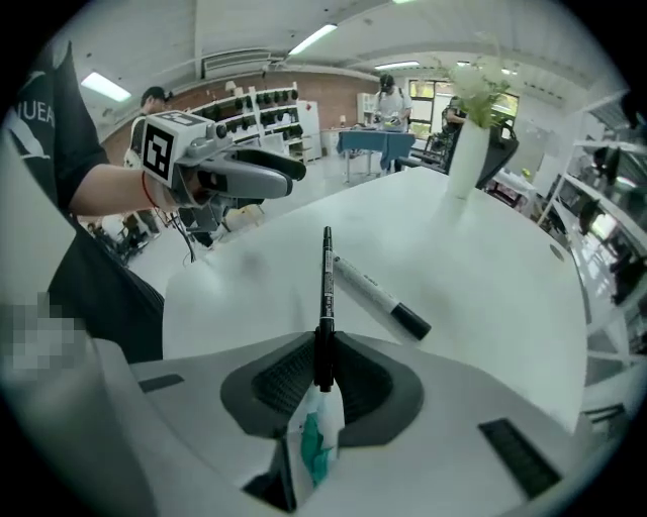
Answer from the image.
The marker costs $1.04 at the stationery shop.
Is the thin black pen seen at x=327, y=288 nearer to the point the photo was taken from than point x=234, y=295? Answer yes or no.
yes

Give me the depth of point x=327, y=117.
approx. 329.4 cm

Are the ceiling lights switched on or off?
Switched on

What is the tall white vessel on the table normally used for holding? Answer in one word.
Flowers

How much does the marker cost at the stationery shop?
$1.04

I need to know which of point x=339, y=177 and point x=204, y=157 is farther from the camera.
point x=339, y=177

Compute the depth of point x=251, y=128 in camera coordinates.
approx. 246.0 cm

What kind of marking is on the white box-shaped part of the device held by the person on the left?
A black and white square marker

